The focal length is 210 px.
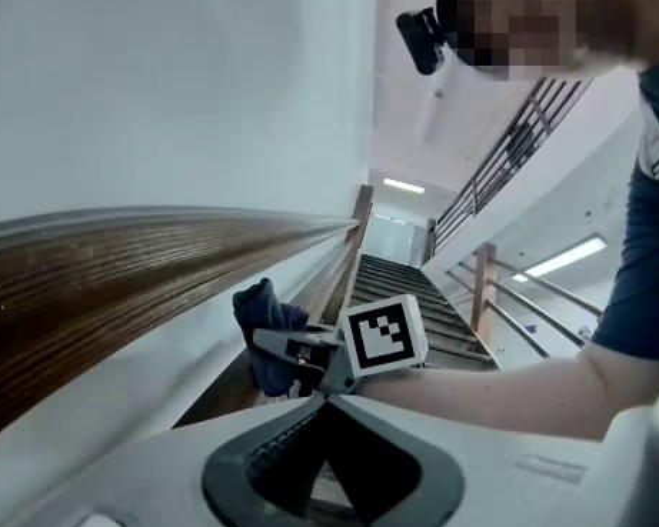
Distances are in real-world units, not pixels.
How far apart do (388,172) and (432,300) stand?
4077 mm

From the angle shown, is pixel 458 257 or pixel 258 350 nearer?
pixel 258 350

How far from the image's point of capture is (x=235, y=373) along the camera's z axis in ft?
0.816

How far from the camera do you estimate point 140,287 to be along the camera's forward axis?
7.9 cm

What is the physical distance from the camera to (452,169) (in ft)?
15.524

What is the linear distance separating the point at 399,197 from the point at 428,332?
456.5cm

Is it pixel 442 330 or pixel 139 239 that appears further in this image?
pixel 442 330

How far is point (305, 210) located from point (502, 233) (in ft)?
7.025

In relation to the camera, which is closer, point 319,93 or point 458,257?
point 319,93

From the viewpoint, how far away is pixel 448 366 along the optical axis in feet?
4.009

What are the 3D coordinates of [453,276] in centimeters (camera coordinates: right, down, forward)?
(165.9, 14.0, 264.1)

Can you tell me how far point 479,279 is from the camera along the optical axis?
1889mm

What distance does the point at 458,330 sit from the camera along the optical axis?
5.715 feet

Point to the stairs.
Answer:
[405,286]

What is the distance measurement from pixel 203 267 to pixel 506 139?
3441 mm

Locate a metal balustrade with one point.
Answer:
(519, 144)

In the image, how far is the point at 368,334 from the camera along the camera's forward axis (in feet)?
0.604

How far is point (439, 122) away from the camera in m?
4.187

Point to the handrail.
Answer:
(92, 284)

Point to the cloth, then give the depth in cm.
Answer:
[258, 317], 24.3 cm

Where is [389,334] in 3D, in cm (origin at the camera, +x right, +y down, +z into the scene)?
(5.4, 6.3, 18.0)
